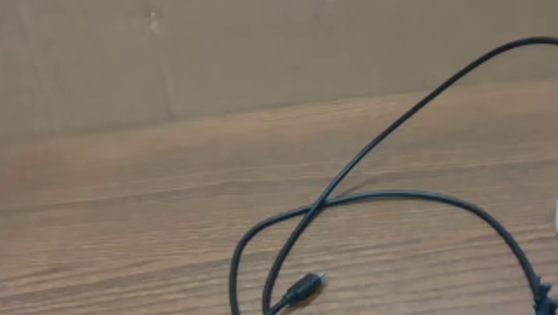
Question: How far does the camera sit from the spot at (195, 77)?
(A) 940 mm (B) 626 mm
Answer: (B)

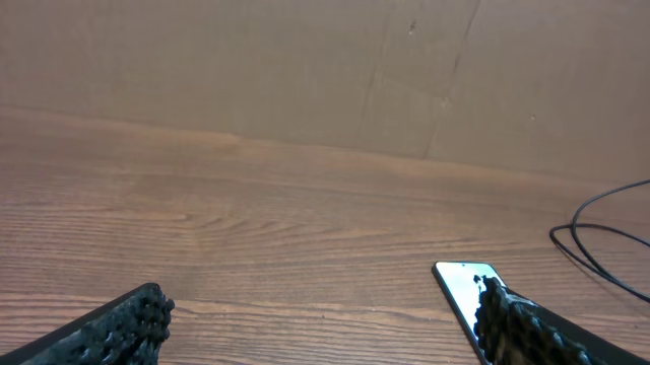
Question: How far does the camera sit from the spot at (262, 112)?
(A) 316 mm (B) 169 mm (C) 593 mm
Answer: (C)

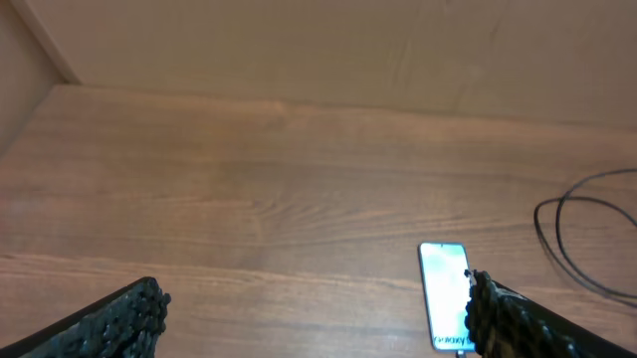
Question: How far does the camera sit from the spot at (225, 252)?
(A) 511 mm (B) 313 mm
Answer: (A)

